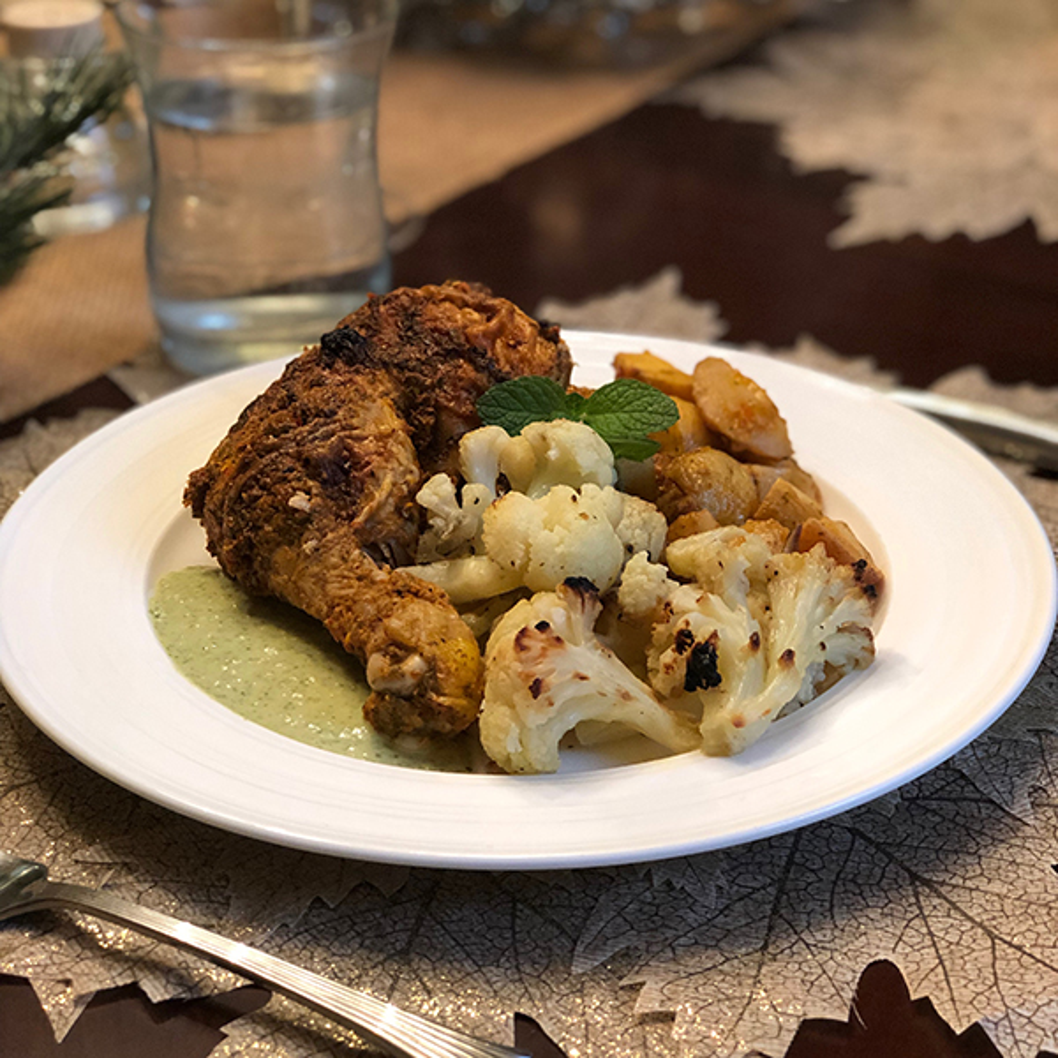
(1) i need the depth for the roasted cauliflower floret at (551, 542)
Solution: 48.1cm
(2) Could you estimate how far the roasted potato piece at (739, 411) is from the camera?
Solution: 55.3cm
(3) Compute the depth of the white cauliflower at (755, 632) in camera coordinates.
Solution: 46.8cm
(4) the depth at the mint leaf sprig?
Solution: 52.3cm
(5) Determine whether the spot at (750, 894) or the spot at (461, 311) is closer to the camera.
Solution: the spot at (750, 894)
